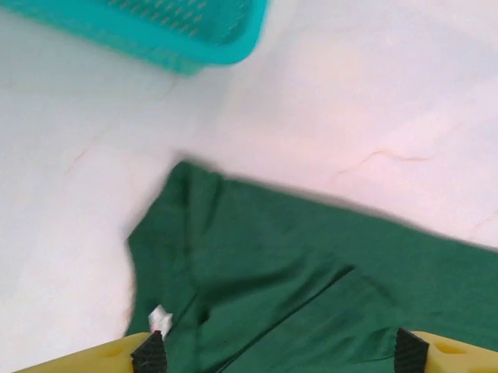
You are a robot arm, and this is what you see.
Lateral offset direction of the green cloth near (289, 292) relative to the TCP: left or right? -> Right.
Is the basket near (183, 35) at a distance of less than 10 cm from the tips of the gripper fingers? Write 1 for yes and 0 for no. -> 0
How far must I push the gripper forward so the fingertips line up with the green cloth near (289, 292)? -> 20.1 cm.
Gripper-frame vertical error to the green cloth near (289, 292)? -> Down 13.6 cm.
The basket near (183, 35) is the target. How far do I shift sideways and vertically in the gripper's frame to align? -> Left 6.3 cm and up 7.9 cm.
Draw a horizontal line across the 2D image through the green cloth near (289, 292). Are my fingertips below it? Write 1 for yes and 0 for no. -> 1.
